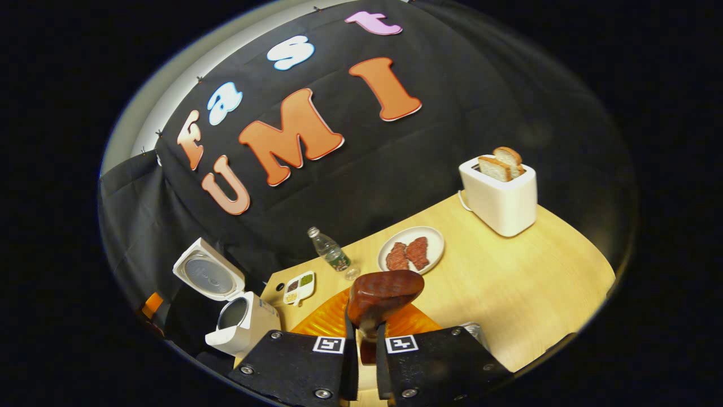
I'd like to know the distance between the toaster at [500, 194] and the surface at [394, 276].
=> 34.8 cm.
Which object has the greater depth, the surface at [480, 217] or the toaster at [500, 194]?
=> The surface at [480, 217].
So how far away from us is the surface at [392, 184] in this picture?
=> 68.8 cm.
Now determine: the surface at [330, 182] or the surface at [321, 342], which is farther from the camera?
=> The surface at [330, 182].
Estimate depth: the spoon at [385, 291].
=> 7.2 cm.
I'm checking: the surface at [222, 200] further than 200 cm from the camera? Yes or no?
=> No.
What's the depth of the surface at [335, 276] in this frame?
=> 60.4 cm.
